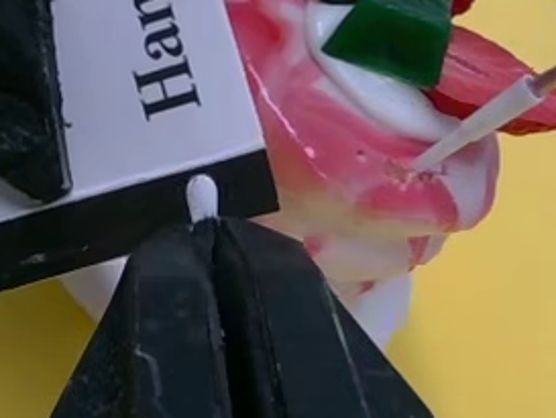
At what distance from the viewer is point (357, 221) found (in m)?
0.16

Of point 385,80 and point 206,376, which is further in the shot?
point 385,80

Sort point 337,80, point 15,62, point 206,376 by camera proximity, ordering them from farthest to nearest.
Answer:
point 337,80 > point 15,62 > point 206,376

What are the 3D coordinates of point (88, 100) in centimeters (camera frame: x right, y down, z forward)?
(-2.8, -1.6, 11.4)

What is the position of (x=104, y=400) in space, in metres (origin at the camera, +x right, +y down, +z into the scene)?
(-0.015, 0.016, 0.068)

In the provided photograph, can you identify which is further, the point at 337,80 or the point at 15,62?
the point at 337,80

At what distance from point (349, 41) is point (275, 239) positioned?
0.252ft

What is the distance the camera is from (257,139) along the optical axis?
0.12 metres

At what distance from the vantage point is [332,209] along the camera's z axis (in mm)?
160

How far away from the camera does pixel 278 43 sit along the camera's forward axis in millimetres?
162

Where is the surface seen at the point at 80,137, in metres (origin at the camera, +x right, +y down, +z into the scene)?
(-0.029, -0.010, 0.114)

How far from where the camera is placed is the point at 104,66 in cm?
11.5

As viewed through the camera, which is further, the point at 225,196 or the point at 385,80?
the point at 385,80

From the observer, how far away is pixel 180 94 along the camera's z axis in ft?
0.38

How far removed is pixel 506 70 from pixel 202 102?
0.287ft

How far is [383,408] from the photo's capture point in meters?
0.07

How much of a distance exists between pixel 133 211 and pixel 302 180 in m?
0.05

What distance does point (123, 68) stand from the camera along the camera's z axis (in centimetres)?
11.5

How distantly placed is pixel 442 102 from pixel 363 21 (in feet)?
0.08

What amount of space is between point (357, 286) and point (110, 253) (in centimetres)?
8.4

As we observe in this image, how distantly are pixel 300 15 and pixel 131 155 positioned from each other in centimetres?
6.7

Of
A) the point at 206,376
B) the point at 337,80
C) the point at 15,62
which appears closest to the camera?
the point at 206,376

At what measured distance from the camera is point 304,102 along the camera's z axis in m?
0.16
